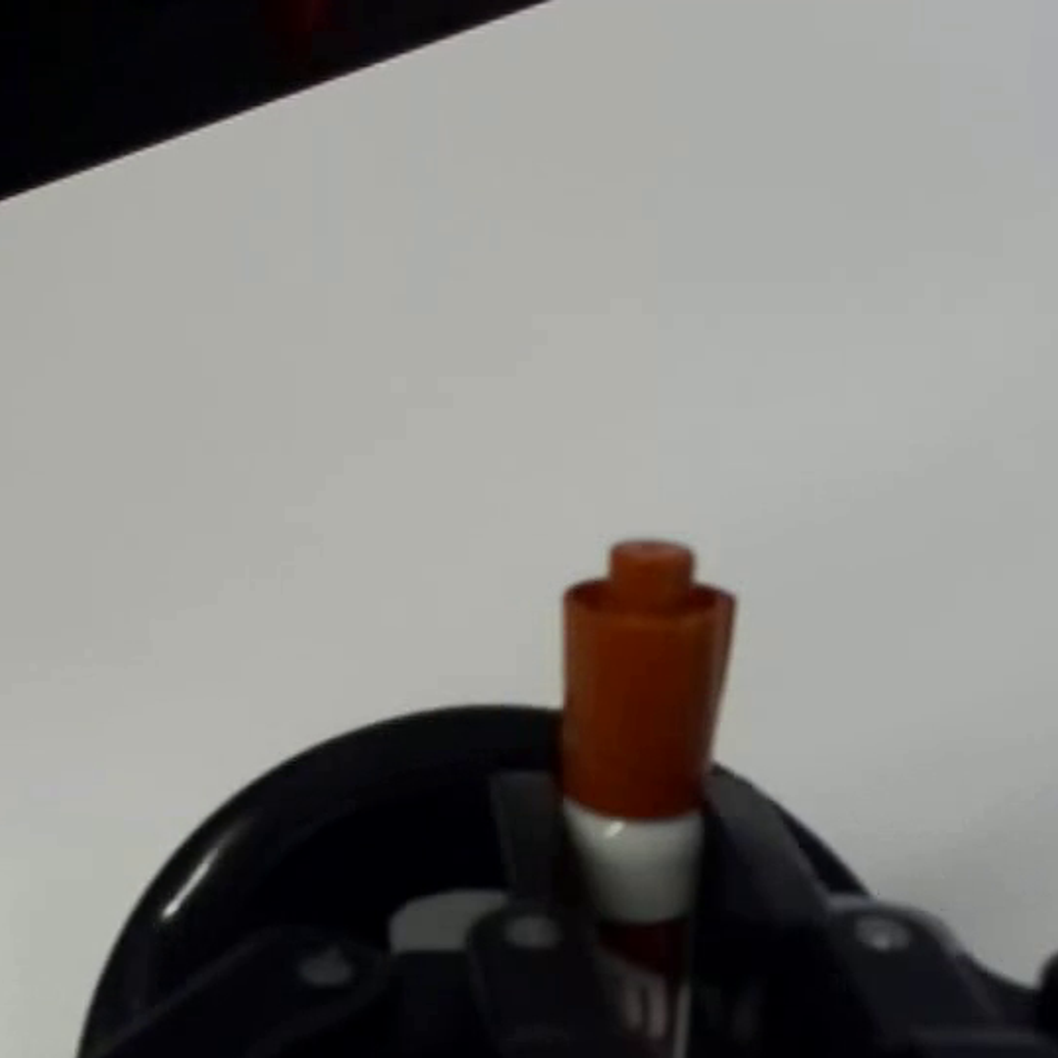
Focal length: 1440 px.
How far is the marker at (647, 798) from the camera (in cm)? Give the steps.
Real span ≈ 1.4 cm
Edges: (562, 789), (699, 805)
Span in the image = √((699 − 562)² + (805 − 789)²) = 138 px
Distance = focal length × real span / span in the image = 1440 × 1.4 / 138 = 14.6 cm
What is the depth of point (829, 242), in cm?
34.2
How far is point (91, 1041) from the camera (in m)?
0.191
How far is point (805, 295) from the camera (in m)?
0.334
